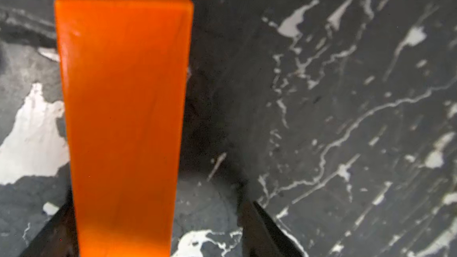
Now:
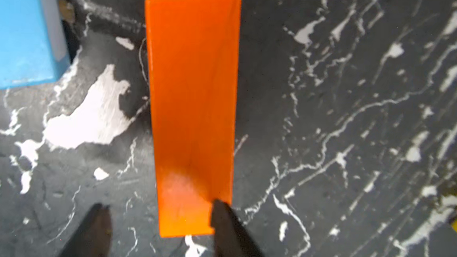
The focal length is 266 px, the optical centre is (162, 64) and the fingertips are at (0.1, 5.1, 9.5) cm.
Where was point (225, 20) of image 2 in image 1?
[167, 37]
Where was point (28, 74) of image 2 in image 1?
out of view
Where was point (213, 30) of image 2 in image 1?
[151, 51]
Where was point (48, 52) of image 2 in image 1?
out of view
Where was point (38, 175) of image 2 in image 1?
out of view
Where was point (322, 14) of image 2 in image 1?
out of view
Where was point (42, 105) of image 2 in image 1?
out of view
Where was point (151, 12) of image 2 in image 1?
[64, 21]
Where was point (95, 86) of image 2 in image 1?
[23, 110]
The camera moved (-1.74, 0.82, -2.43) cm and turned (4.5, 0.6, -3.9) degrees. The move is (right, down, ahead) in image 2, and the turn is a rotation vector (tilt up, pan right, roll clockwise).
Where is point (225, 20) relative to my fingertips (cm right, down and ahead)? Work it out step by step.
In image 1: (167, 37)
Lens distortion: small
Without the rotation = (167, 37) rotated by (-4.5, -0.6, 3.9) degrees = (165, 58)
Parallax in x = 165 - 225 = -60 px
Pixels from centre = 165 - 162 = 3 px
Depth = (focal length × move right - pixels from centre × move ahead) / parallax = (266 × (-1.74) - 3 × (-2.43)) / (-60) = (-462.84 - (-7.29)) / (-60) = -455.55 / (-60) = 7.6 cm
Right of the camera = (x - centre x) × depth / focal length = (225 - 162) × 7.6 / 266 = 1.8 cm
Down from the camera = (y - centre y) × depth / focal length = (20 - 64) × 7.6 / 266 = -1.3 cm
From the fingertips = (right, down, depth) - fingertips = (1.8, -1.3, 7.6) - (0.1, 5.1, 9.5) = (1.7, -6.4, -1.9) cm
Between the fingers? no
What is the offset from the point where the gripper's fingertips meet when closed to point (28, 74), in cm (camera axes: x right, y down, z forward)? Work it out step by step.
In image 1: out of view, so can't triangulate
Depth ≈ 8.4 cm
Right of the camera = (x - centre x) × depth / focal length = (28 - 162) × 8.4 / 266 = -4.2 cm
Down from the camera = (y - centre y) × depth / focal length = (74 - 64) × 8.4 / 266 = 0.3 cm
From the fingertips = (right, down, depth) - fingertips = (-4.2, 0.3, 8.4) - (0.1, 5.1, 9.5) = (-4.3, -4.8, -1.1) cm
Between the fingers? no
